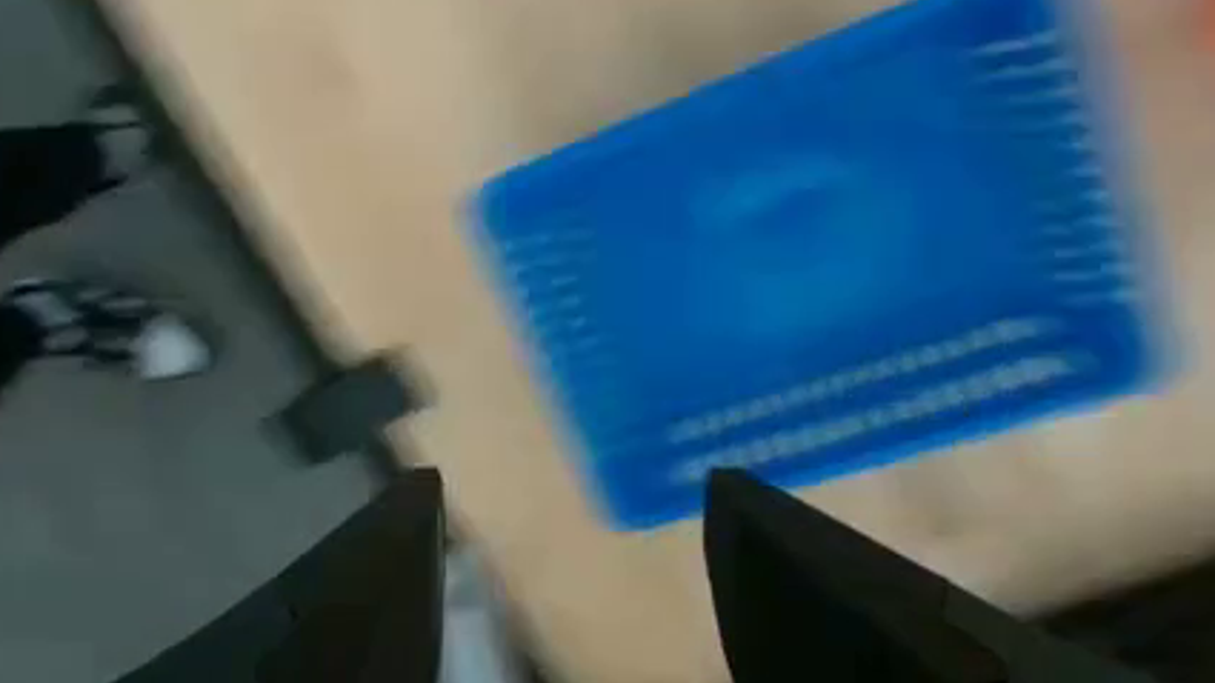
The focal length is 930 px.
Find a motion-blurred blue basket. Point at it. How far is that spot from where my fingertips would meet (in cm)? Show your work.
Where the fingertips would meet: pixel (592, 502), depth ≈ 10.9 cm
Motion-blurred blue basket: pixel (827, 238), depth ≈ 29.1 cm
Forward = object depth − fingertip depth = 29.1 − 10.9 = 18.2 cm
Right of the fingertips ≈ 9.2 cm
Down from the fingertips ≈ -5.2 cm
Straight-line distance = √(forward² + right² + down²) = √(18.2² + 9.2² + (-5.2)²) = 21.0 cm
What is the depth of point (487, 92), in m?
0.306
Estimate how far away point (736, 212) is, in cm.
29.5
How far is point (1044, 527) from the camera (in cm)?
31.0
